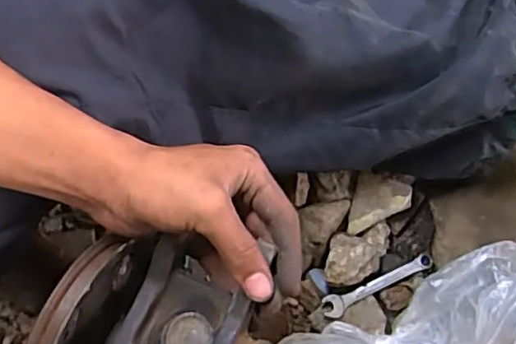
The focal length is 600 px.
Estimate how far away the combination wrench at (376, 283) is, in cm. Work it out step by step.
Edge pixels: (324, 310), (432, 263)
Physical span across the line of sight ≈ 9.5 cm
Apparent span = √((432 - 324)² + (310 - 263)²) = 118 px
Distance from the camera = focal length · physical span / apparent span = 600 · 9.5 / 118 = 48.3 cm
